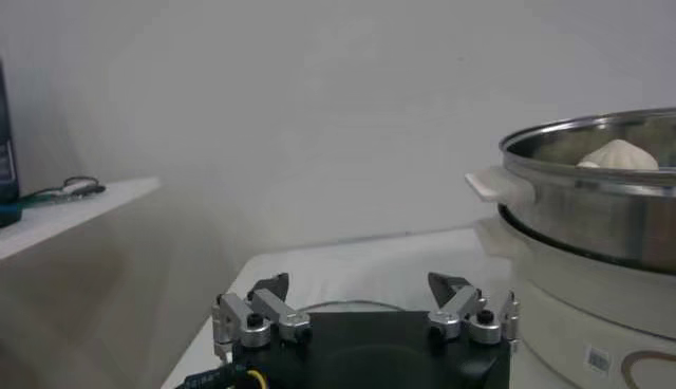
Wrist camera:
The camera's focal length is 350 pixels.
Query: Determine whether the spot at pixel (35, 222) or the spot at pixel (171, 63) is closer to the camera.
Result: The spot at pixel (35, 222) is the nearer one.
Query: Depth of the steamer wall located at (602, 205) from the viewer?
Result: Roughly 24.8 cm.
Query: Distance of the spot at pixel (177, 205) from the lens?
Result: That's 73.4 cm.
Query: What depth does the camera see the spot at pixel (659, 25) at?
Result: Around 57.5 cm.
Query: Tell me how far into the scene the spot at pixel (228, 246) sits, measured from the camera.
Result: It's about 75.3 cm away.
